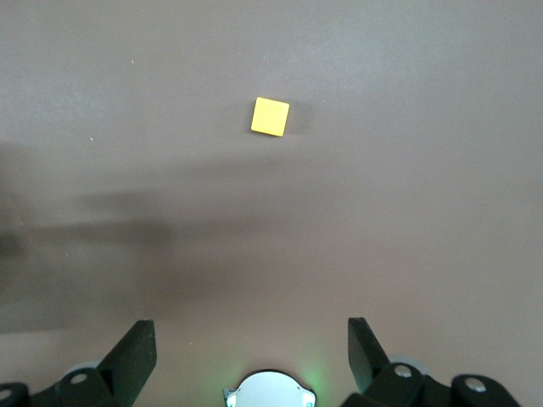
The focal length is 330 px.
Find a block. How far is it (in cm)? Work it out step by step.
Pixel: (269, 116)
Edges: (266, 134), (273, 99)
Apparent size = sqrt((273 - 266)^2 + (134 - 99)^2) = 36 px
True size: about 5.3 cm
Depth = focal length * true size / apparent size = 330 * 5.3 / 36 = 48.6 cm
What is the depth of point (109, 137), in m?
0.569
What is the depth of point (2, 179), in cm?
60.0
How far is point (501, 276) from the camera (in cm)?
60.2
